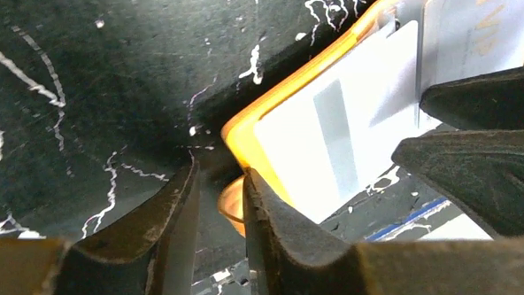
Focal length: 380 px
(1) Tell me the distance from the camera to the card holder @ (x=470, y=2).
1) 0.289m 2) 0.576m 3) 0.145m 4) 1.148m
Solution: 3
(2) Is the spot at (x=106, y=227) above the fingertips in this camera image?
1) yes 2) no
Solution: 2
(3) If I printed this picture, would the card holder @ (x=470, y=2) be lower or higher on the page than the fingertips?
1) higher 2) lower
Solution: 1
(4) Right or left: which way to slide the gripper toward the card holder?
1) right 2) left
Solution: 1
